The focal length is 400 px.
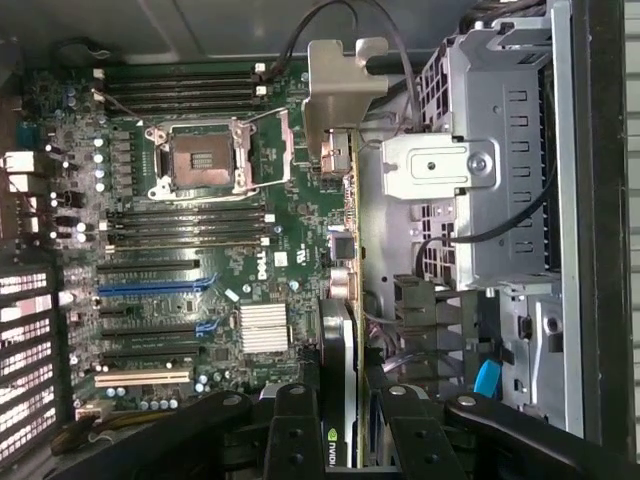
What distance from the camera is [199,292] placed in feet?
1.202

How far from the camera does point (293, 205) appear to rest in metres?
0.369

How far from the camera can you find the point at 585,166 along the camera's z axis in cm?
22.8

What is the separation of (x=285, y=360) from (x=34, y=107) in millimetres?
327

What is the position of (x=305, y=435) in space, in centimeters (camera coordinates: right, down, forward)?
(-0.3, 4.0, 8.3)

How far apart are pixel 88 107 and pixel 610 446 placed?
0.475m

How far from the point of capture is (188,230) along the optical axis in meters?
0.364

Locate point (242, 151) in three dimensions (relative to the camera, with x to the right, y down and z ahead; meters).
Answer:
(-0.070, -0.085, 0.358)

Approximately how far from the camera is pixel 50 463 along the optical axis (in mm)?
298

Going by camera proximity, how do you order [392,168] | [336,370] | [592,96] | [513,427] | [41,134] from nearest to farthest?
[513,427] < [336,370] < [592,96] < [392,168] < [41,134]

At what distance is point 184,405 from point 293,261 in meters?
0.169

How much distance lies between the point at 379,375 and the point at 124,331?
1.007ft

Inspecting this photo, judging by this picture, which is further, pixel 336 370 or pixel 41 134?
pixel 41 134

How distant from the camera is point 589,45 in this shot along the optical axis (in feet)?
0.737

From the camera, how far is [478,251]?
0.968ft

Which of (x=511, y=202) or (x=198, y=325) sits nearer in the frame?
(x=511, y=202)

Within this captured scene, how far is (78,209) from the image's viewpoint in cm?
36.2

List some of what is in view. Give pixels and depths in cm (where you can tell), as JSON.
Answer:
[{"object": "motherboard", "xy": [290, 214], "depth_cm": 36.9}, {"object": "gpu", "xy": [341, 85]}]
